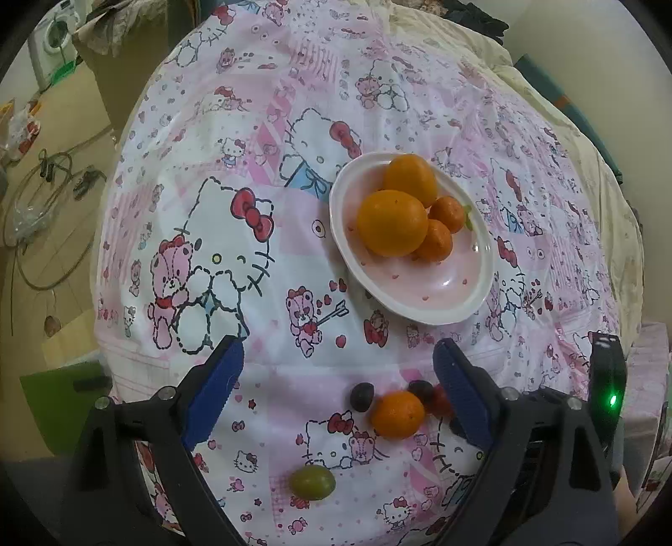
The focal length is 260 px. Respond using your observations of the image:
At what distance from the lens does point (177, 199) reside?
0.590 ft

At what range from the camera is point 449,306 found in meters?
0.235

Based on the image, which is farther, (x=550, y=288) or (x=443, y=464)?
(x=550, y=288)

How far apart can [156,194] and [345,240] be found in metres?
0.175

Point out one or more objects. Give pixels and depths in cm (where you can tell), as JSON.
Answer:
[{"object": "green grape", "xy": [314, 482], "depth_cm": 13.3}, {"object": "red tomato", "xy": [441, 400]}, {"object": "cream blanket", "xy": [558, 125]}, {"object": "mandarin", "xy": [398, 413], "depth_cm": 17.2}, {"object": "pink plate", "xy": [444, 294], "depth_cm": 24.9}, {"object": "washing machine", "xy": [52, 38]}]

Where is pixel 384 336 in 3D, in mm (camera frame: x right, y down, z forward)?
(41, 59, 218)

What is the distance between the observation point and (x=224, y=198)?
0.188 m

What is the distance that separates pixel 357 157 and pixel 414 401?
0.236 meters

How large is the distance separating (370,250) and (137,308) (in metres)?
0.208

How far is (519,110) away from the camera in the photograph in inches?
22.43

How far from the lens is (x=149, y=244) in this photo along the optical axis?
16.6cm

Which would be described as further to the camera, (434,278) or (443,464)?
(434,278)

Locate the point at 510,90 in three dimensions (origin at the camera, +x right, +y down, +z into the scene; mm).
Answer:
(690, -715, 672)

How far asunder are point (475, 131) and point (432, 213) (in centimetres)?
27.4

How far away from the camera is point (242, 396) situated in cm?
15.3

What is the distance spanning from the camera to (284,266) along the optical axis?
0.197m

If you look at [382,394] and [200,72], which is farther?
[200,72]

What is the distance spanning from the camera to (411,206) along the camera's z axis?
0.212 meters
